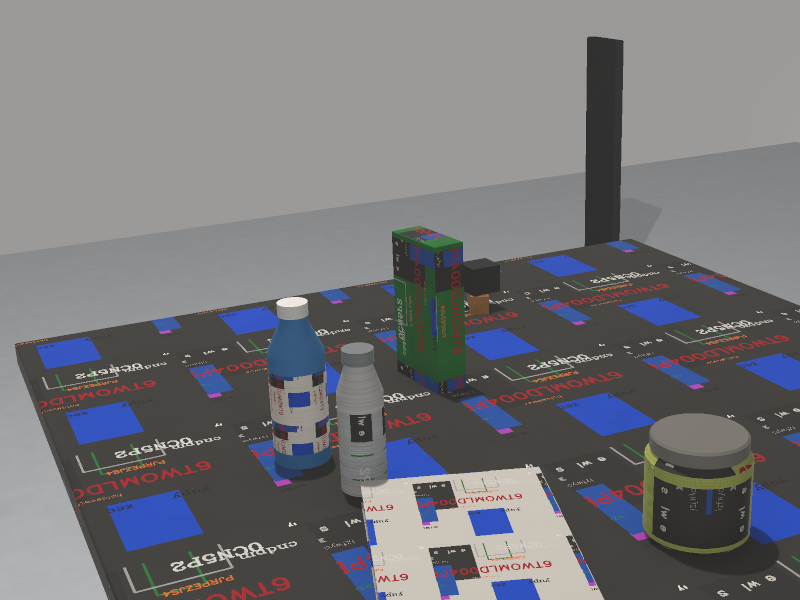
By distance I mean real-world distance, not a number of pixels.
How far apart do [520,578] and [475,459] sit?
25.4cm

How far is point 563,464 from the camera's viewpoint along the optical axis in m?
1.14

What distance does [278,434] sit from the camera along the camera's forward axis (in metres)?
1.15

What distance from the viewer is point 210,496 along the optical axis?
1106 millimetres

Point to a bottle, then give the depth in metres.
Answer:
(360, 419), 1.068 metres

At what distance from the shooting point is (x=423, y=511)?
1018 mm

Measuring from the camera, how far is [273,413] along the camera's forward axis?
45.20 inches

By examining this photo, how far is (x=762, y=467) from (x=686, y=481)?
0.20 m

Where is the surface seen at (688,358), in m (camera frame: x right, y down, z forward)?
(0.341, 0.069, 1.389)

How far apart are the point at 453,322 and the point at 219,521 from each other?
37.0cm

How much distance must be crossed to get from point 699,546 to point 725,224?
179.68 inches

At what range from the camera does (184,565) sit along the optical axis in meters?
0.99

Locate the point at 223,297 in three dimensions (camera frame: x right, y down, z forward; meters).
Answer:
(-0.690, -0.010, 4.597)

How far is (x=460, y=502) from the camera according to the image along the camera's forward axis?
3.382 ft

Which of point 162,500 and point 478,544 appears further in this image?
point 162,500

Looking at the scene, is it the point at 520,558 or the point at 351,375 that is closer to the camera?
the point at 520,558

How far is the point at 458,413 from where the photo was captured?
4.148ft

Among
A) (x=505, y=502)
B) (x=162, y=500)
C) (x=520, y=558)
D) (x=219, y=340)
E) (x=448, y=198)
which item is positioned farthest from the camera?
(x=448, y=198)

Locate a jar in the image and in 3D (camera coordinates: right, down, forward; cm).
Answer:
(698, 484), at (24.0, 14.8, 94.6)
